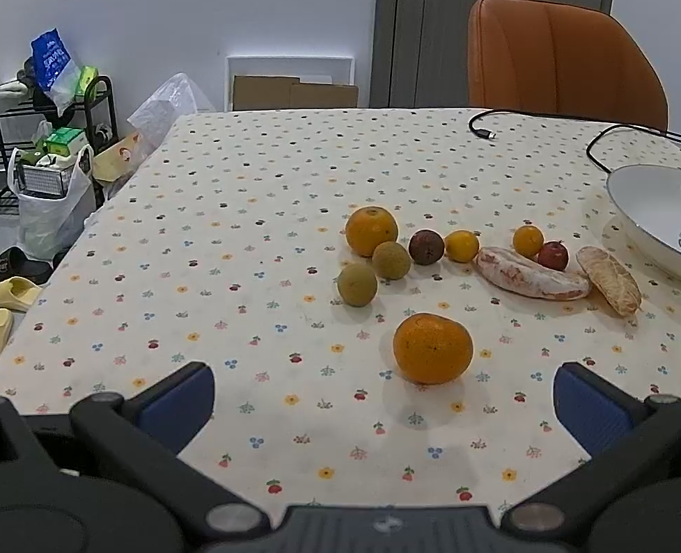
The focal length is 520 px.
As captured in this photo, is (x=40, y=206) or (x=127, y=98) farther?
(x=127, y=98)

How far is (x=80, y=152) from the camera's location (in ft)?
5.11

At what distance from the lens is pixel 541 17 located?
0.79 meters

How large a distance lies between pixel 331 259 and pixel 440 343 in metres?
0.14

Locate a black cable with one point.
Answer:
(475, 125)

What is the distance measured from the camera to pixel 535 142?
1.970 feet

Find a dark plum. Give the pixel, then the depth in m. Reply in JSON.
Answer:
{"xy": [427, 246], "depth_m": 0.374}

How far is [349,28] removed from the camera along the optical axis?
1.70m

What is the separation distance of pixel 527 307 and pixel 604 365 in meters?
0.07

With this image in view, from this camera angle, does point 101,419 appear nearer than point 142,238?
Yes

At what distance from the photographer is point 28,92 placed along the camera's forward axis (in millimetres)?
1624

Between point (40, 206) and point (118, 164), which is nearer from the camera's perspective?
point (40, 206)

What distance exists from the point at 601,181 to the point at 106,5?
1.83m

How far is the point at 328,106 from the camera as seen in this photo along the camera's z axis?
1795mm

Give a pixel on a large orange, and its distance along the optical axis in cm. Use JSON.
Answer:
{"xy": [432, 348], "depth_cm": 27.3}

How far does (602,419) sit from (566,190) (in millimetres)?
435

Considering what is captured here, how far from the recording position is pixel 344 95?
5.839 feet

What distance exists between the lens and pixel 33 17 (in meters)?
1.59

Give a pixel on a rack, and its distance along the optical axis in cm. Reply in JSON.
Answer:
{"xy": [106, 95], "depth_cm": 174.7}

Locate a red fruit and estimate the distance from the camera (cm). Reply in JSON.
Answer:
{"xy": [553, 254], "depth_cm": 37.0}

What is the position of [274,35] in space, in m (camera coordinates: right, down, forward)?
(-0.249, -0.854, 1.705)

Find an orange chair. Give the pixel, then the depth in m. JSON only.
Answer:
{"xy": [563, 62], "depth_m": 0.817}

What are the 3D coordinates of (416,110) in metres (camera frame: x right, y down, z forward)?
(0.100, -0.222, 0.666)
